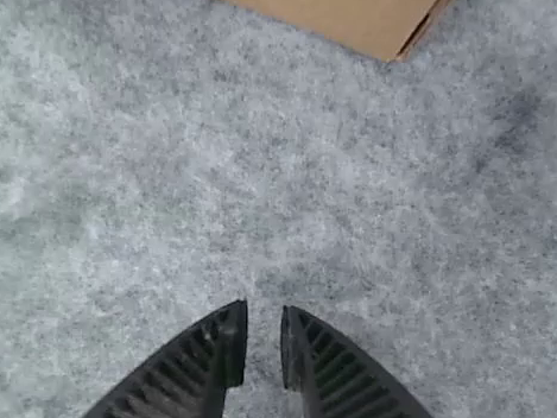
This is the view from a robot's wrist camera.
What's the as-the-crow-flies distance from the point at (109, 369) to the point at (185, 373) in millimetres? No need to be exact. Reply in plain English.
Approximately 42 mm.
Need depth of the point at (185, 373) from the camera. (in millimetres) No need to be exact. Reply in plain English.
Approximately 103 mm.
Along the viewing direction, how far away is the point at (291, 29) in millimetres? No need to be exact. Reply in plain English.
I'd estimate 152 mm.
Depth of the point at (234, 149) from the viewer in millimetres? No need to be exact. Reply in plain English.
146 mm.
